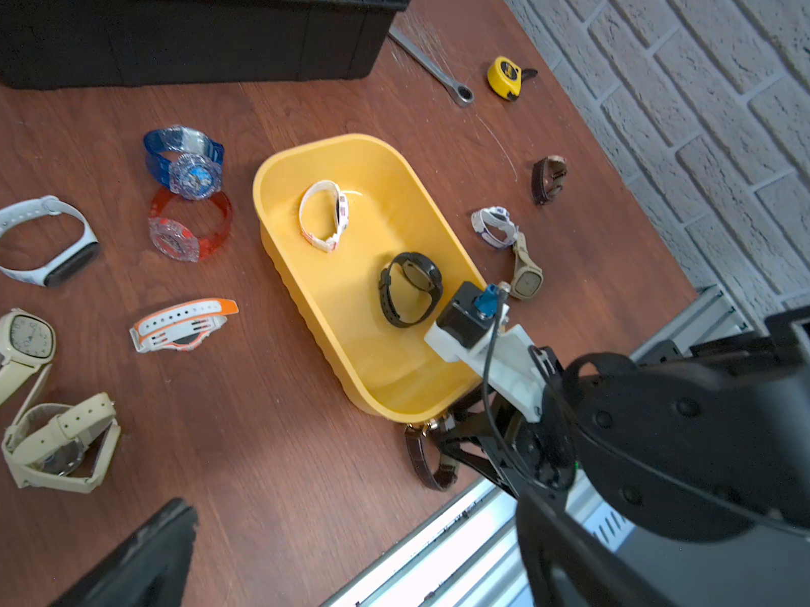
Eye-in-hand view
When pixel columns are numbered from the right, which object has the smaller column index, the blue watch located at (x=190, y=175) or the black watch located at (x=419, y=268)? the black watch
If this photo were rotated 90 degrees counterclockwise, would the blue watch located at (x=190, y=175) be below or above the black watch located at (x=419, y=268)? below
